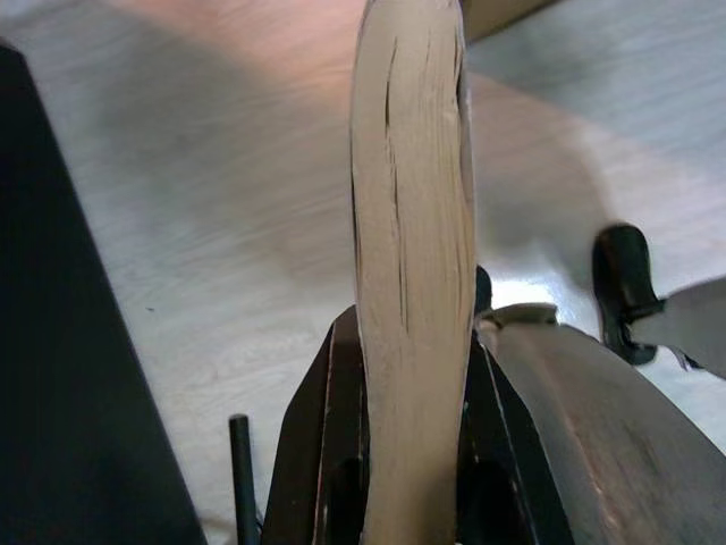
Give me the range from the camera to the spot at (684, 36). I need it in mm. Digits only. 562
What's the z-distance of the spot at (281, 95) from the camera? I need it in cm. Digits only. 64.7
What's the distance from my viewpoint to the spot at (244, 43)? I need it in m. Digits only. 0.653
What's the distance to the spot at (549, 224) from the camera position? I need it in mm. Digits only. 595
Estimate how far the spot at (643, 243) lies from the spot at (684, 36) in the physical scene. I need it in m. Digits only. 0.254
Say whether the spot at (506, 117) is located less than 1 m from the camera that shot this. yes
